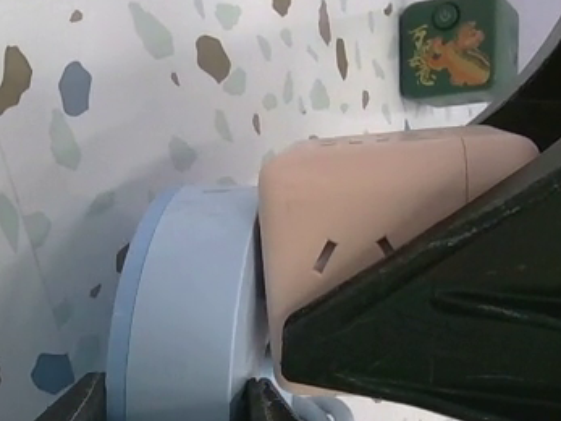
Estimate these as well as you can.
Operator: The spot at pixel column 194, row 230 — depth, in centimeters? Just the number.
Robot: 14.4
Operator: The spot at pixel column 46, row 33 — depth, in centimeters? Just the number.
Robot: 17.3
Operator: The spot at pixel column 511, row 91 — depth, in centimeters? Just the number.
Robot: 18.7
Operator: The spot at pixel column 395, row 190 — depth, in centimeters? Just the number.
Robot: 13.5
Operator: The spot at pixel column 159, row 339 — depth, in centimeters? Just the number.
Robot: 12.8
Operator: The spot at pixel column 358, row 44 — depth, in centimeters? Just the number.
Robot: 35.5
